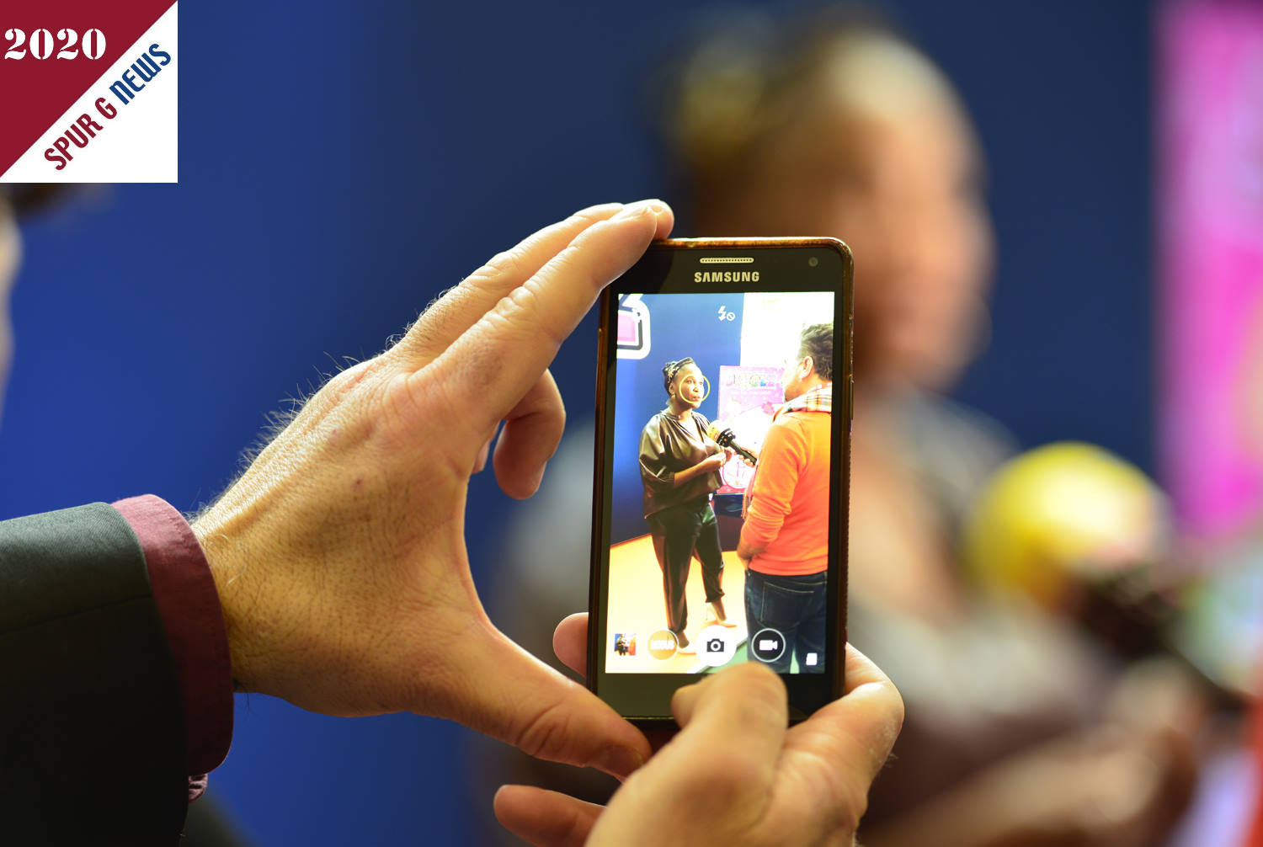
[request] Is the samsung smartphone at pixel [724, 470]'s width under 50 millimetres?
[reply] No.
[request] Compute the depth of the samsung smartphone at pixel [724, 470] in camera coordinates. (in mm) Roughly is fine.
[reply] 355
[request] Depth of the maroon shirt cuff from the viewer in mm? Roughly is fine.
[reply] 301
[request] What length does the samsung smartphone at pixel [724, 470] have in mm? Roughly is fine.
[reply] 148
